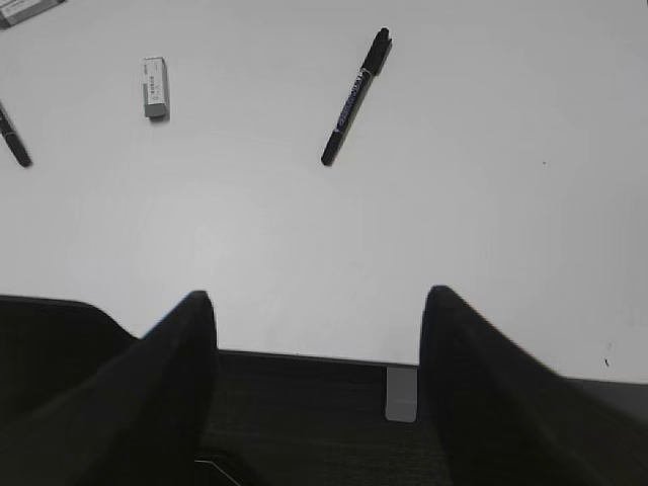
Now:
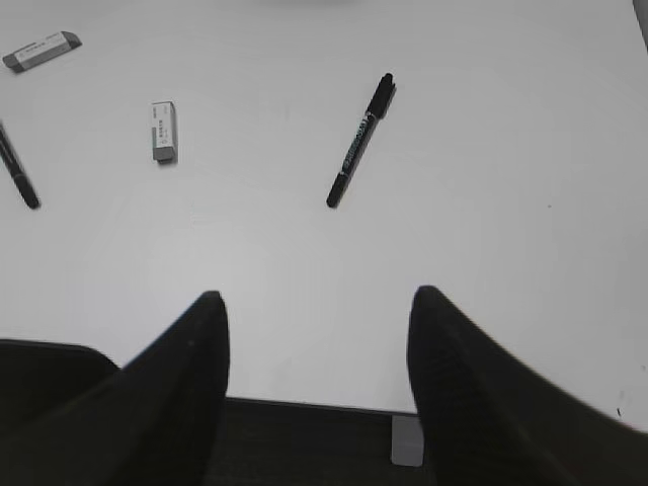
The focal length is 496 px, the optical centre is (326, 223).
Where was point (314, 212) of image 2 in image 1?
[308, 169]
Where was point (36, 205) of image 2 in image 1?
[28, 163]
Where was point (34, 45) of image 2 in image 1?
[21, 0]
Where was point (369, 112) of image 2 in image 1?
[364, 69]
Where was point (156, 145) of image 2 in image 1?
[147, 102]
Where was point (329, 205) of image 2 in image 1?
[324, 162]
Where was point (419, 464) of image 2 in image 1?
[412, 420]
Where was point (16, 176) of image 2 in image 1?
[7, 134]
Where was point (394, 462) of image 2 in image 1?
[387, 418]
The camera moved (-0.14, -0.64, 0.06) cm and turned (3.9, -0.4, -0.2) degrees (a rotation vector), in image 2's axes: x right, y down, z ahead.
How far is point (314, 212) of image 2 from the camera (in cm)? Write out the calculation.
Match in image 1: (308, 169)
Lens distortion: small
With the camera's turn undone = (308, 169) rotated by (-3.9, 0.4, 0.2) degrees = (312, 203)
Disparity in y = 203 − 212 = -9 px, too small to triangulate
Estimated depth ≈ 37.0 cm
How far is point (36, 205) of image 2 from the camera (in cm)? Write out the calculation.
Match in image 1: (28, 163)
Lens distortion: small
With the camera's turn undone = (28, 163) rotated by (-3.9, 0.4, 0.2) degrees = (35, 196)
Disparity in y = 196 − 205 = -9 px, too small to triangulate
Estimated depth ≈ 36.9 cm
